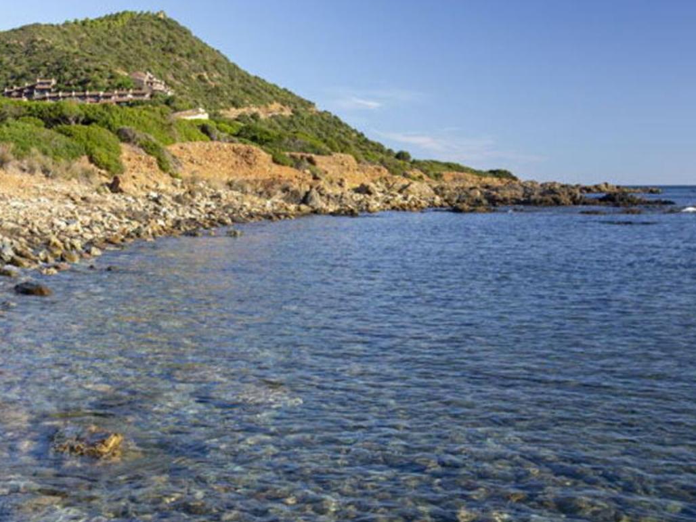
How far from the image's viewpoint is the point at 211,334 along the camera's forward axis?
15947 millimetres

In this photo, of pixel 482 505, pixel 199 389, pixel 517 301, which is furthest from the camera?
pixel 517 301

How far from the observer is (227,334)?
629 inches

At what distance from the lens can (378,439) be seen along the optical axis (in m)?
10.1

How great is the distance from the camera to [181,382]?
482 inches

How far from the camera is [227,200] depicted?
5236cm

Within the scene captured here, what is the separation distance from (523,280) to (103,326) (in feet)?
49.6

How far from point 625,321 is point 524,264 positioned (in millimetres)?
12051

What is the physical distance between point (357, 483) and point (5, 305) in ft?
39.2

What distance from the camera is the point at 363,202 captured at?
66.8 m

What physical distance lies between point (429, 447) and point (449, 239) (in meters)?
32.4

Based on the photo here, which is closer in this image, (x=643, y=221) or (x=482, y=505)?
(x=482, y=505)

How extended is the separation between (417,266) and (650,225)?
1276 inches

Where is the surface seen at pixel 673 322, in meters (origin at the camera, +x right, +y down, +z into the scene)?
(7.41, 1.43, 19.14)

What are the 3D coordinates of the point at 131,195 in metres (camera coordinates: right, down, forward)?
(-13.15, -3.99, 44.54)

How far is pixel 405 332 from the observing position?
16897mm

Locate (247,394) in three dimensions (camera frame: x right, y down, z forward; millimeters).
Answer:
(-1593, 2098, 11817)

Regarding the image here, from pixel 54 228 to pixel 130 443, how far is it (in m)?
22.3

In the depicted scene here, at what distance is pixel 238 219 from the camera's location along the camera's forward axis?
45.9 metres

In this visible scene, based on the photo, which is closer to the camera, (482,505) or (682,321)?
(482,505)

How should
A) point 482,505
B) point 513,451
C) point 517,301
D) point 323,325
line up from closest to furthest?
point 482,505 → point 513,451 → point 323,325 → point 517,301

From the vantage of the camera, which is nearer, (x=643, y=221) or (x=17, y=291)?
(x=17, y=291)

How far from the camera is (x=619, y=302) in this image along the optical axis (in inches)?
868
